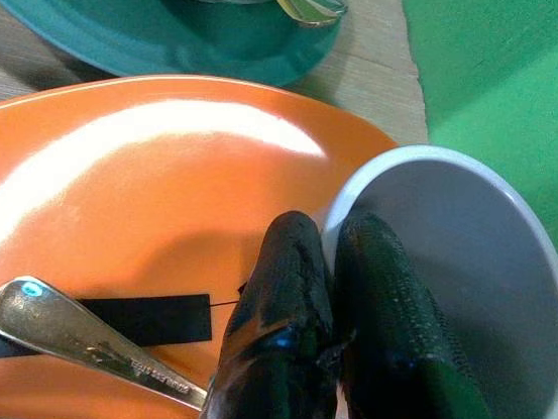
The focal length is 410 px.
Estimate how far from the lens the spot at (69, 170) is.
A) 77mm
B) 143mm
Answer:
B
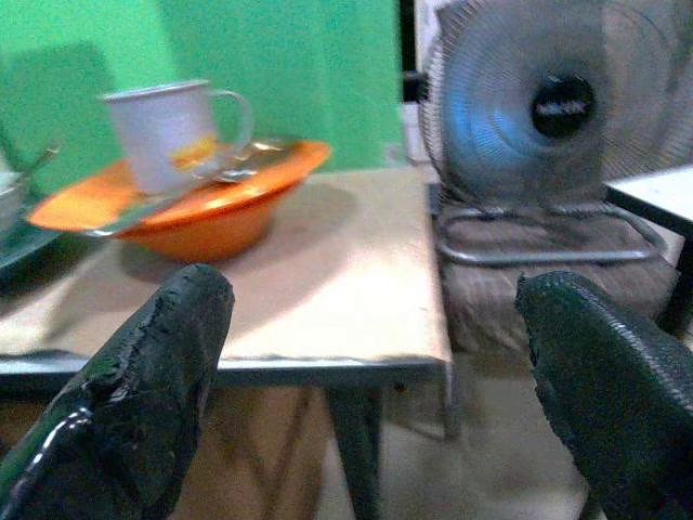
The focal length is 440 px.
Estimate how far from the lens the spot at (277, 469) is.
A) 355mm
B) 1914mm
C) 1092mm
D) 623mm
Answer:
D
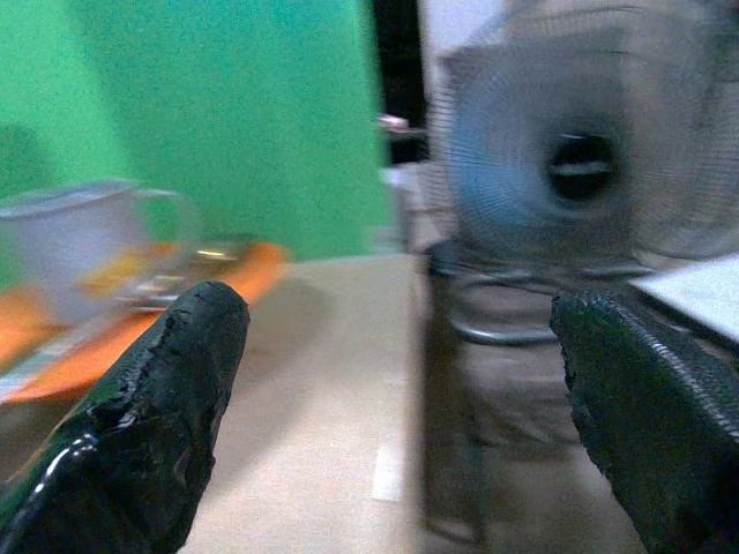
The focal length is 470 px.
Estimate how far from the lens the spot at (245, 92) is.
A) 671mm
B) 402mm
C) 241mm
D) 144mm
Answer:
B
